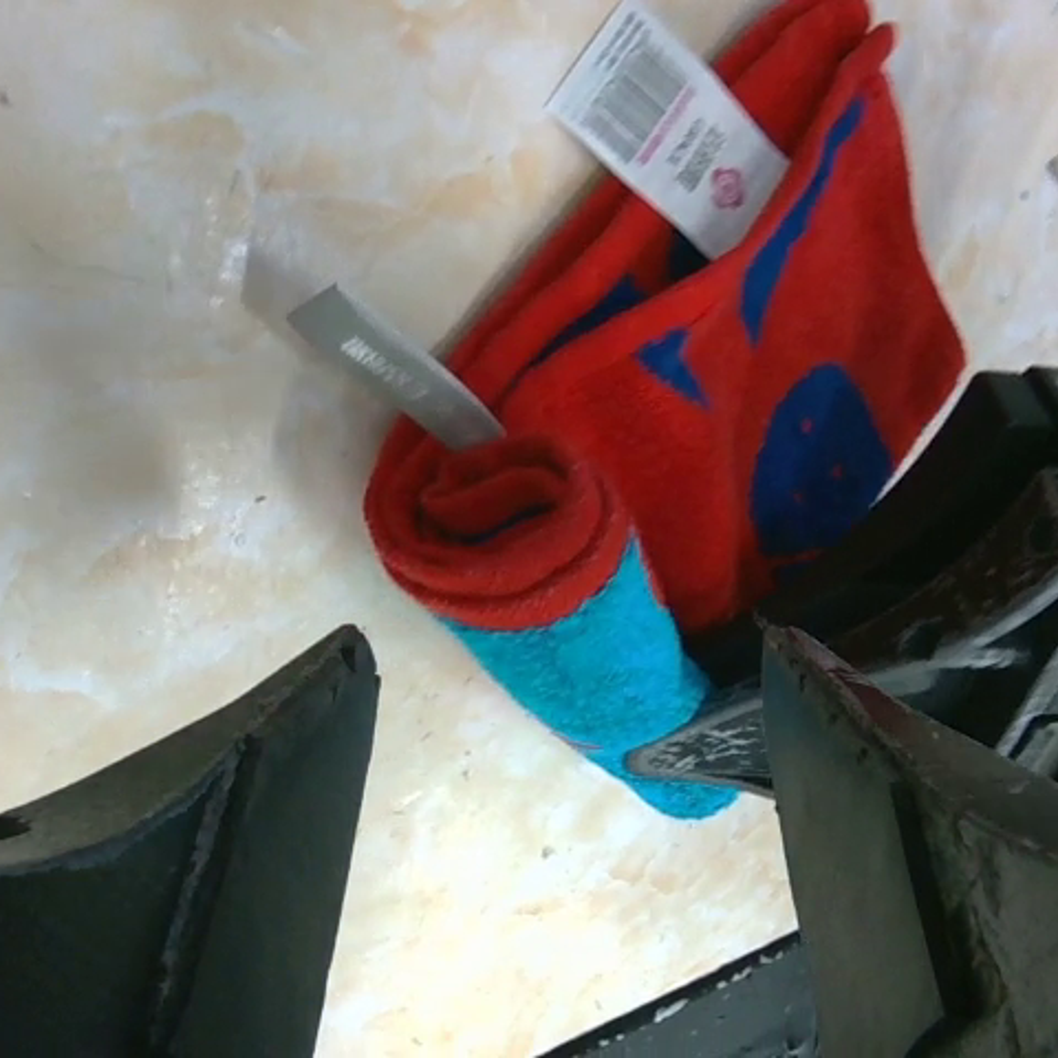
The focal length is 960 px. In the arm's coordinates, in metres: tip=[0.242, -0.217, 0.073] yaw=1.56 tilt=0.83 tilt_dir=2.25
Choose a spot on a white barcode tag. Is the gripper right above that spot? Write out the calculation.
White barcode tag: at (644, 104)
Going straight down, the gripper lands at: (476, 599)
Gap right in the image ≈ 0.068 m
Gap up in the image ≈ 0.082 m
Image right, in the arm's axes = (cos(yaw), sin(yaw)) = (cos(1.56), sin(1.56)) = (0.011, 1.000)
Image up, in the arm's axes = (-sin(yaw), cos(yaw)) = (-1.000, 0.011)
Move = gap right · image right + gap up · image up = 0.068 · (0.011, 1.000) + 0.082 · (-1.000, 0.011) = (-0.081, 0.069) m
Goal = tip + move = (0.242, -0.217) + (-0.081, 0.069) = (0.161, -0.148) m
Length of the move = √((-0.081)² + 0.069²) = 0.106 m
Lined up (within 0.02 m)? 0.106 ≥ 0.02, so no
